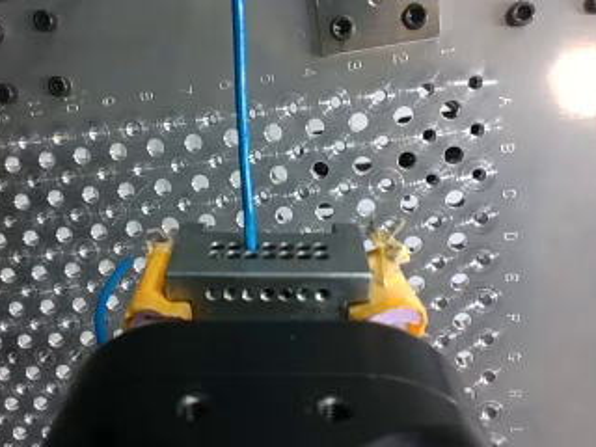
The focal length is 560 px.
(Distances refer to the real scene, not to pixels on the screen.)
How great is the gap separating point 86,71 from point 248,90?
0.270ft

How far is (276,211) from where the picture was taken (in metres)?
0.277

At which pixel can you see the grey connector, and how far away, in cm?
(265,248), 12.8 cm

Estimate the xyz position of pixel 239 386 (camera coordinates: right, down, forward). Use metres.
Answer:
(-0.008, 0.022, 0.076)

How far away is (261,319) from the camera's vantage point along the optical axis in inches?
4.78

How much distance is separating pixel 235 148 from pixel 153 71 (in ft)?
0.176

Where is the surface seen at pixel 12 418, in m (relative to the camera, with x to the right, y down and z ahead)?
(-0.174, 0.119, 0.331)

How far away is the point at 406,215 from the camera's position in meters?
0.268

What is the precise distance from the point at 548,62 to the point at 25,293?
290mm

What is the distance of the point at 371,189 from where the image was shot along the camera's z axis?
10.54 inches

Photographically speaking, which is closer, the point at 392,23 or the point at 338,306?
the point at 338,306

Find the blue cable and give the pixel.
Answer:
(246, 140)

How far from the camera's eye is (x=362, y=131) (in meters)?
0.261

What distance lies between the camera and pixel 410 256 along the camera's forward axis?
10.66 inches

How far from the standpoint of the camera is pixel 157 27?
0.262m

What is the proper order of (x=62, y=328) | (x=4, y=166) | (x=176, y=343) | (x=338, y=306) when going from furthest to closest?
1. (x=62, y=328)
2. (x=4, y=166)
3. (x=338, y=306)
4. (x=176, y=343)

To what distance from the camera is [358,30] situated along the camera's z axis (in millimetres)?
247

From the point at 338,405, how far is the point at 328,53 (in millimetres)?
204

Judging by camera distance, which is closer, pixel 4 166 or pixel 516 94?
pixel 516 94
